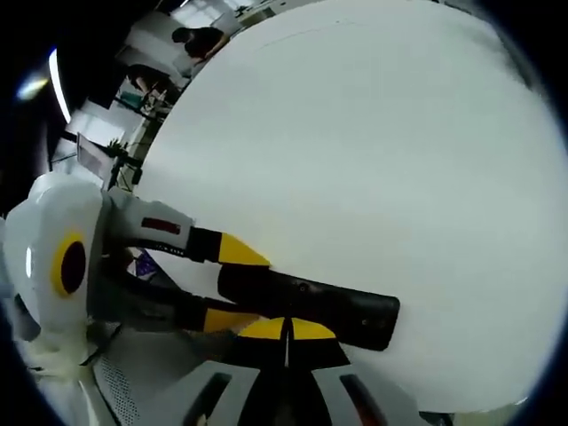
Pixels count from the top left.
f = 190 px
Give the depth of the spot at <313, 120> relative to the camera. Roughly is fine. It's about 172 mm away.
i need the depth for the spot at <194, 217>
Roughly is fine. Somewhere near 236 mm.
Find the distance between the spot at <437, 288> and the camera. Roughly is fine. Somewhere near 92 mm.
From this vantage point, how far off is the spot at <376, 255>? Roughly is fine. 120 mm from the camera.
